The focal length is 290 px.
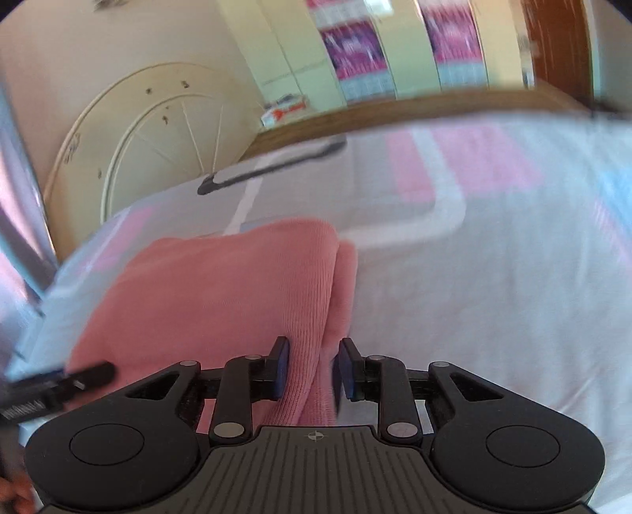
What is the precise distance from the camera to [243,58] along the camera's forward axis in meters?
1.782

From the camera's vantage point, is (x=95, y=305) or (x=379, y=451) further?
(x=95, y=305)

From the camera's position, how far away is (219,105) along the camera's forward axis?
144.0 cm

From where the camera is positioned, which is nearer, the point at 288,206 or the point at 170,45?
the point at 288,206

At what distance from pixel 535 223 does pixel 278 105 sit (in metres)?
2.167

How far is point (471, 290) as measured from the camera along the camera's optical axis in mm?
168

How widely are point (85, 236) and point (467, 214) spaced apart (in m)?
0.971

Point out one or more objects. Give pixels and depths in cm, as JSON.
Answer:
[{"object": "bed sheet", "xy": [493, 297], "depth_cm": 15.8}, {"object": "garment", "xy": [220, 293], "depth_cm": 18.7}]

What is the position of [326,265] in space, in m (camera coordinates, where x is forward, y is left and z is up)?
(0.183, -0.008, 0.003)

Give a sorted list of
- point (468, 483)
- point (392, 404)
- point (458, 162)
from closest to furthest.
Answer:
point (468, 483), point (392, 404), point (458, 162)

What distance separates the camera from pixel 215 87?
55.87 inches

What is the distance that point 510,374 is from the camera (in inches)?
4.87

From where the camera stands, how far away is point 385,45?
5.291 feet

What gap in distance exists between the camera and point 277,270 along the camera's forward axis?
0.184 m

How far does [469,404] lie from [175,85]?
1.567 m

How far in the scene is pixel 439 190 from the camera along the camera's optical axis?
0.834 feet

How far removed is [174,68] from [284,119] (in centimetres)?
95.2

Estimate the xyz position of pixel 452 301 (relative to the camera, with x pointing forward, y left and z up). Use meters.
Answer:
(0.169, -0.087, -0.019)
